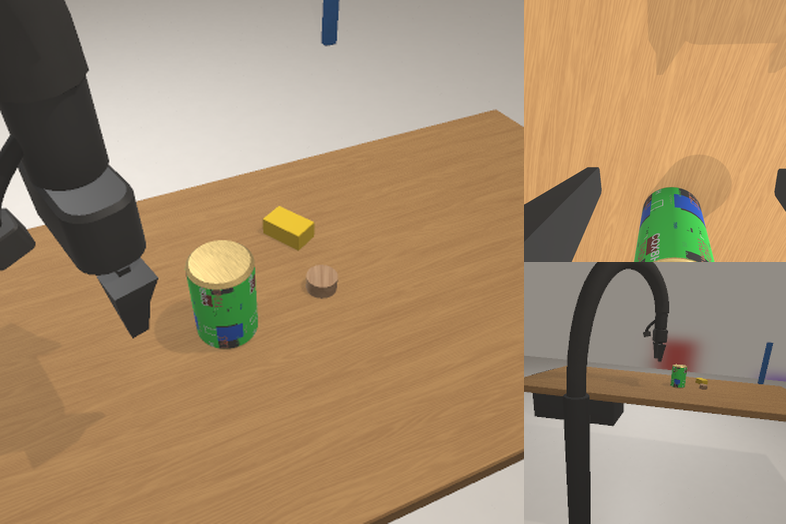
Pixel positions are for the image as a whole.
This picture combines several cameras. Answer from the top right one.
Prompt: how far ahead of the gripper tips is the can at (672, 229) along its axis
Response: 5.3 centimetres.

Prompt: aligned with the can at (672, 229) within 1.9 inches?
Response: No.

